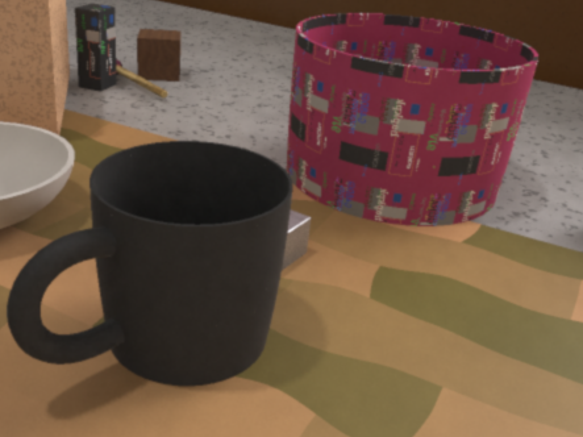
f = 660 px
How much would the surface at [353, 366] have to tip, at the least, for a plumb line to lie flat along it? roughly 90 deg
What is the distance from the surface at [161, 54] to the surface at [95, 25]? roughly 6.8 centimeters
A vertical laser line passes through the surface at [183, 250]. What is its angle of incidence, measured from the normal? roughly 89 deg
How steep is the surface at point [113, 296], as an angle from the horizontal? roughly 86 deg
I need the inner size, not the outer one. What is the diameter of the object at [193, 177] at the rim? roughly 7.0 centimeters
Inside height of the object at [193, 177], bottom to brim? roughly 6.4 centimeters
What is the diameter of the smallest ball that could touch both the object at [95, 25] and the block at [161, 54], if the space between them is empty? roughly 2.3 centimeters
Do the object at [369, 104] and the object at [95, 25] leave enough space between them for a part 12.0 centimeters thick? yes
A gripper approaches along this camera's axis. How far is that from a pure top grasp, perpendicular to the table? roughly 62 deg
